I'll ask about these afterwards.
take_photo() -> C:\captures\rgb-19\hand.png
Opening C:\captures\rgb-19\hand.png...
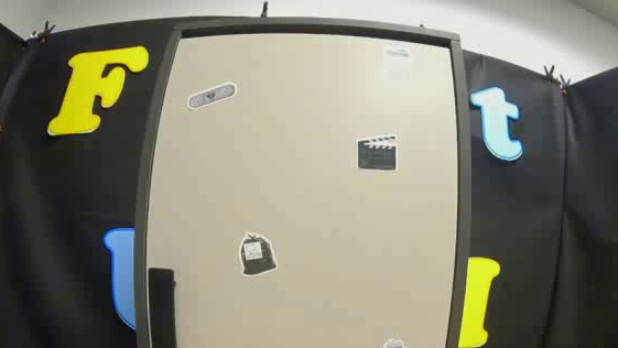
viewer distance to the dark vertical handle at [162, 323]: 33.7 centimetres.
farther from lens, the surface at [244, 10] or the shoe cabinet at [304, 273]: The surface at [244, 10].
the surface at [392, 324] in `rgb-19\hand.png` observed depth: 33.2 centimetres.
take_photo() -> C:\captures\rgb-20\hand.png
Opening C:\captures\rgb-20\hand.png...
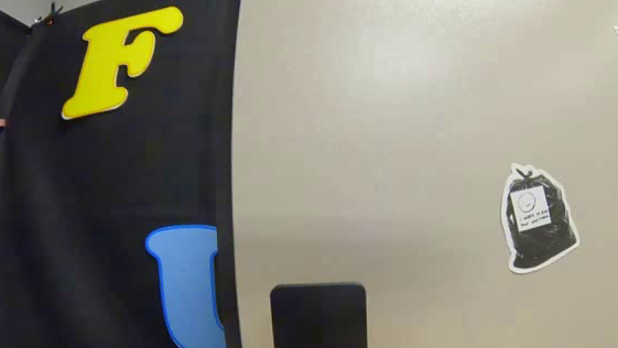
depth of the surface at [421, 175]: 17.8 centimetres.
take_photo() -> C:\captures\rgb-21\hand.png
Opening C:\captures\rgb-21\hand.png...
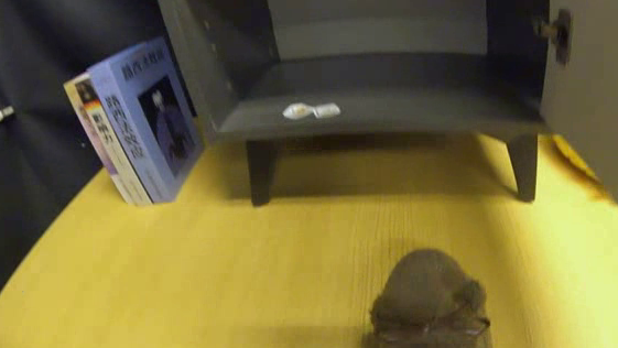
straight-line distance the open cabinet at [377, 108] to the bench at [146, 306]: 34.1 centimetres.
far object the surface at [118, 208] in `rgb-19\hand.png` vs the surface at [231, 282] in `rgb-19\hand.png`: The surface at [118, 208] in `rgb-19\hand.png`.
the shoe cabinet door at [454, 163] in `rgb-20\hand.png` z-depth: 17.9 centimetres.
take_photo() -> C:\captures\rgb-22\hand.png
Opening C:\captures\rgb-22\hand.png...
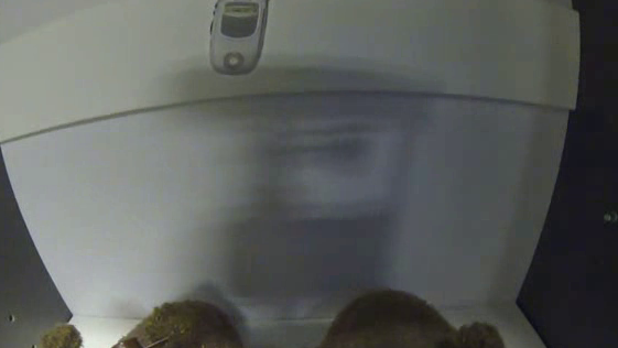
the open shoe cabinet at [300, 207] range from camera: 19.1 centimetres.
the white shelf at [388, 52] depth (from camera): 16.3 centimetres.
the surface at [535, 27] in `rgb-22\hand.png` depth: 15.2 centimetres.
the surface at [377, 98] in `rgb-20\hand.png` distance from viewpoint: 18.9 centimetres.
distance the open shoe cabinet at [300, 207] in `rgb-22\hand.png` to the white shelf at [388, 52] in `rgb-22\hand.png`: 10.2 centimetres.
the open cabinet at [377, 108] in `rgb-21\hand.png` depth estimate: 36.6 centimetres.
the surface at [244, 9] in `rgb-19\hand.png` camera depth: 108.1 centimetres.
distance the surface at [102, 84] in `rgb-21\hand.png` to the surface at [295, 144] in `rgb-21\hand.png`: 31.6 centimetres.
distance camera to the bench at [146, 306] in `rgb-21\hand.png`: 33.4 centimetres.
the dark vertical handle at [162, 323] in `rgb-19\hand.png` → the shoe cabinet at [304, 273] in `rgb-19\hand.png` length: 17.0 centimetres.
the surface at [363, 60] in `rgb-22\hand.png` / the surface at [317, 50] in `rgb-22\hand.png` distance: 2.2 centimetres.
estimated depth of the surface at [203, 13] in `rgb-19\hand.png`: 107.6 centimetres.
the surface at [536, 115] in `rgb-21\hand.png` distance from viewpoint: 29.9 centimetres.
